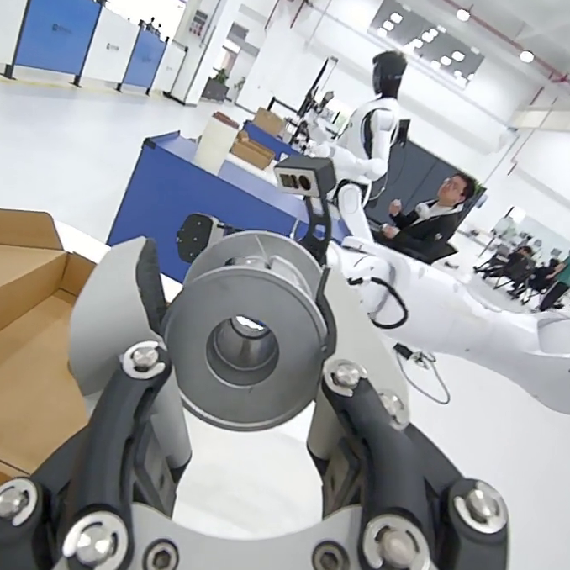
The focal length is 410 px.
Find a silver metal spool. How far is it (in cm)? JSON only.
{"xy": [227, 362], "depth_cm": 11.7}
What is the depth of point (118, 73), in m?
5.047
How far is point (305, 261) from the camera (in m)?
0.134
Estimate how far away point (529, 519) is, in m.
1.856
